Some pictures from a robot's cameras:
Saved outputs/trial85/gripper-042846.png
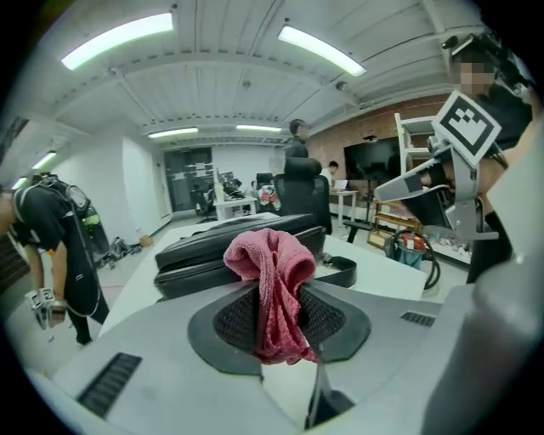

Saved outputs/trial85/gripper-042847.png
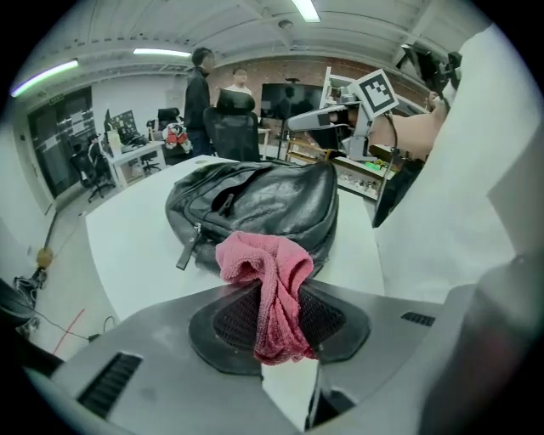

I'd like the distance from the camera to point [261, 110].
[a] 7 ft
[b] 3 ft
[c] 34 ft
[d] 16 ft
a

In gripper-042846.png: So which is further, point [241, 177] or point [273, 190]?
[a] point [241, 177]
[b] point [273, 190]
a

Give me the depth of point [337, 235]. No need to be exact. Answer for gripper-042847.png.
1 ft

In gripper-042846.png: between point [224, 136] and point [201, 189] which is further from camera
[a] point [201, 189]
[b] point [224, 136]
b

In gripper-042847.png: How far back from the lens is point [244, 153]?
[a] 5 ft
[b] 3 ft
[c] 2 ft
b

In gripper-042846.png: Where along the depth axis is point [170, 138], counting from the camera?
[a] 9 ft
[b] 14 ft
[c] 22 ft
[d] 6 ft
a

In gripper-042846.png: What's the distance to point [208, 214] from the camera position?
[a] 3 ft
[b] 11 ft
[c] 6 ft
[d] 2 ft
b

